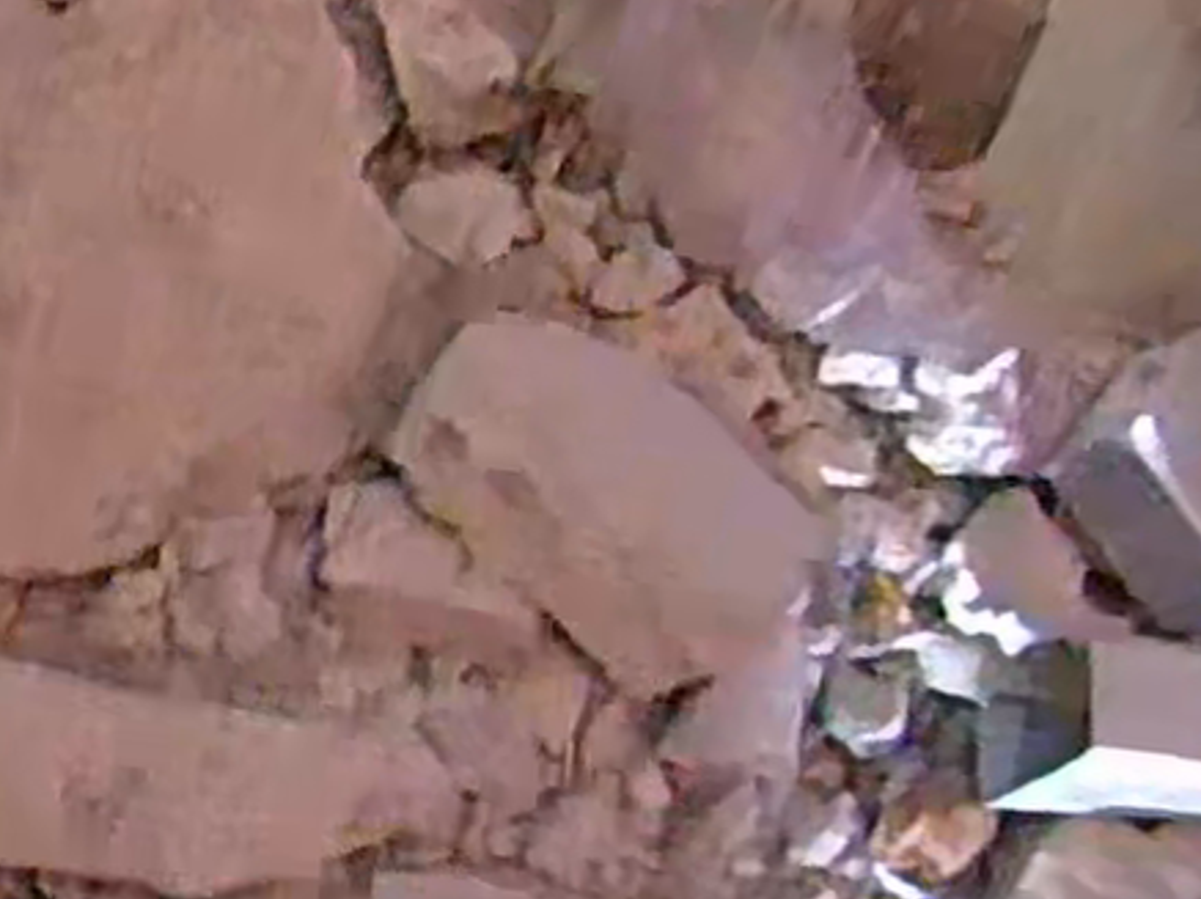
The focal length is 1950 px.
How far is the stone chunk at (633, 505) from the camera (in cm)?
57.3
